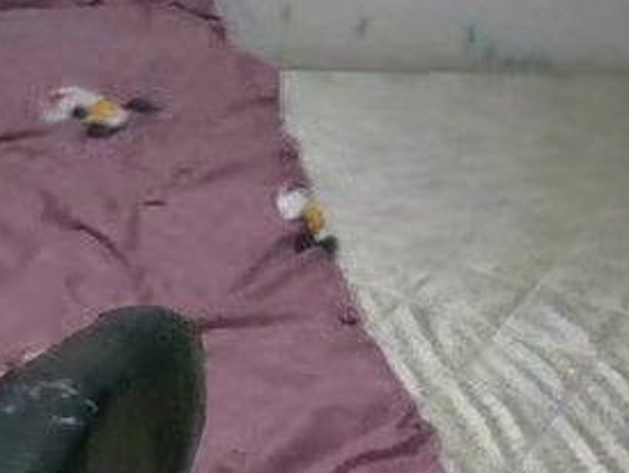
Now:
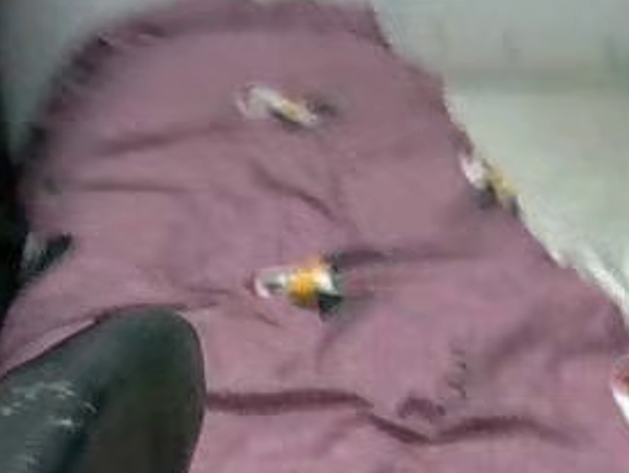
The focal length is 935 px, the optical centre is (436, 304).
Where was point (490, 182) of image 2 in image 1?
[307, 219]
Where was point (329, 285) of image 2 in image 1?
hidden
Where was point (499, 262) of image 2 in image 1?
[296, 332]
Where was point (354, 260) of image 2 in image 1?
hidden
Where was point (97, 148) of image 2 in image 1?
out of view
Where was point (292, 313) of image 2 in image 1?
hidden
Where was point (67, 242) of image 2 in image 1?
out of view
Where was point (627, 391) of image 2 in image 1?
out of view
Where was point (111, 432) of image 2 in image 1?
on the gripper
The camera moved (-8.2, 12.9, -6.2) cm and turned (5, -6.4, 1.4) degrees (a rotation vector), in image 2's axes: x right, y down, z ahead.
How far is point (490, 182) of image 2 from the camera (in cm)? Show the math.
Same point in image 1: (307, 219)
Lens distortion: small
Corrected for the turn = (307, 219) rotated by (-5, 6.4, -1.4) degrees = (412, 303)
Disparity in y = 303 − 182 = 121 px
Pixels from centre = 303 − 304 = -1 px
Depth = (focal length × move down − pixels from centre × move ahead) ÷ disparity = (935 × 12.9 − (-1) × (-6.2)) ÷ 121 = (12061.5 − 6.2) ÷ 121 = 12055.3 ÷ 121 = 99.6 cm
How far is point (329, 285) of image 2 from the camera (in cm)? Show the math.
Same point in image 1: hidden, so can't triangulate
Estimated depth ≈ 77.3 cm
